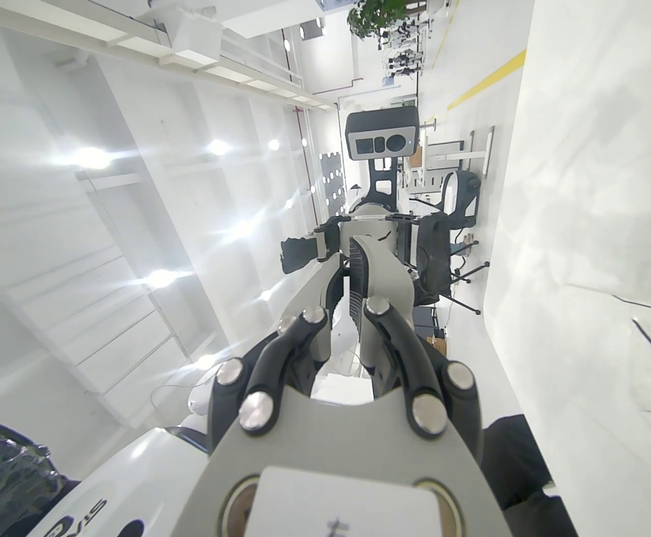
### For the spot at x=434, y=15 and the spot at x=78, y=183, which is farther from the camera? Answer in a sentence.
Measured from the camera, the farther of the spot at x=434, y=15 and the spot at x=78, y=183 is the spot at x=434, y=15.

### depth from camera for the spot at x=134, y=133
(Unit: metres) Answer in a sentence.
The distance from the camera to the spot at x=134, y=133 is 3.35 m.

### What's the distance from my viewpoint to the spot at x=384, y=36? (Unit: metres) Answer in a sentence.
From where the picture was taken, the spot at x=384, y=36 is about 5.08 m away.

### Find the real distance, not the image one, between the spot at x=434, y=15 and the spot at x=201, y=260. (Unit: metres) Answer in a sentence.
As the crow flies, the spot at x=434, y=15 to the spot at x=201, y=260 is 6.36 m.

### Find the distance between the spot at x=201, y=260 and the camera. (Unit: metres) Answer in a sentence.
The distance from the camera to the spot at x=201, y=260 comes out to 3.96 m.

